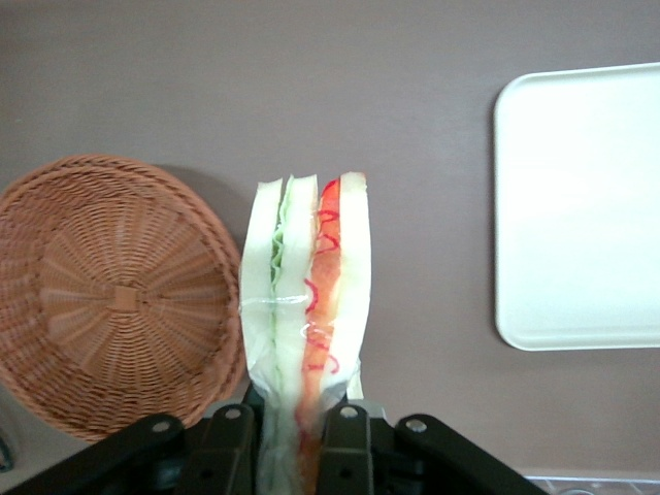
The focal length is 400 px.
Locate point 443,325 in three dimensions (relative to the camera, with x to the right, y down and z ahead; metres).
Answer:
(0.115, 0.075, 0.415)

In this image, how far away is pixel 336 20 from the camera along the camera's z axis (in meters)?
0.38

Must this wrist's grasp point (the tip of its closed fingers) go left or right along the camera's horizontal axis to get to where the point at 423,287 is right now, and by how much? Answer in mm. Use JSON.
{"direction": "right", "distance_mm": 105}

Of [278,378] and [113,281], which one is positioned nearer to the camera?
[278,378]

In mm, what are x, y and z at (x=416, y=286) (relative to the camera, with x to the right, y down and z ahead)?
(86, 34, 412)

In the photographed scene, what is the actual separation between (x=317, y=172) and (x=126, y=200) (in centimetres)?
19.9

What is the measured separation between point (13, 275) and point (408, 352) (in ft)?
1.39

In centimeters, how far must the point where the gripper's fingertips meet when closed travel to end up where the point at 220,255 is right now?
22.3

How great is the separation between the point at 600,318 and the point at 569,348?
1.66 inches

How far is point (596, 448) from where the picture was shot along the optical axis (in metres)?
0.42

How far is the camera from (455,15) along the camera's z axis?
1.217 feet

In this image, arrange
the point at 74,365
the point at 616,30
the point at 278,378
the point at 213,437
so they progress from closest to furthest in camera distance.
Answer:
1. the point at 213,437
2. the point at 278,378
3. the point at 616,30
4. the point at 74,365

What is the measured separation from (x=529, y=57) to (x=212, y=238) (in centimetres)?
33.7

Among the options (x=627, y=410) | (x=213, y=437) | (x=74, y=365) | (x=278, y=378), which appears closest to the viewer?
(x=213, y=437)

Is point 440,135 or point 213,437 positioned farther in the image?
point 440,135

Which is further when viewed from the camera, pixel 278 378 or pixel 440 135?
pixel 440 135

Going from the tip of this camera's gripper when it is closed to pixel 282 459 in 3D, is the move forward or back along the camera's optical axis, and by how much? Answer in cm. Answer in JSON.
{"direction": "back", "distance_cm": 5.4}

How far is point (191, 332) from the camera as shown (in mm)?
423

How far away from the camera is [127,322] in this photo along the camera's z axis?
42.6 centimetres

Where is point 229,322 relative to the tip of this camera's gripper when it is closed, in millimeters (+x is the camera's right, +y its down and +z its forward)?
(-95, 19, 249)

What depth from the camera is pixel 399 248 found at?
0.41 metres

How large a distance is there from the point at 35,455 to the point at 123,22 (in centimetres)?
50.7

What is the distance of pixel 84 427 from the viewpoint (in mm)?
412

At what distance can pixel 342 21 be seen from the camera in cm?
38.1

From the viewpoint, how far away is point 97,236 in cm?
41.4

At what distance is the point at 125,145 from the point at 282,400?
0.39 metres

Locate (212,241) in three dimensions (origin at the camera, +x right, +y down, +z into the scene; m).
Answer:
(-0.108, -0.010, 0.359)
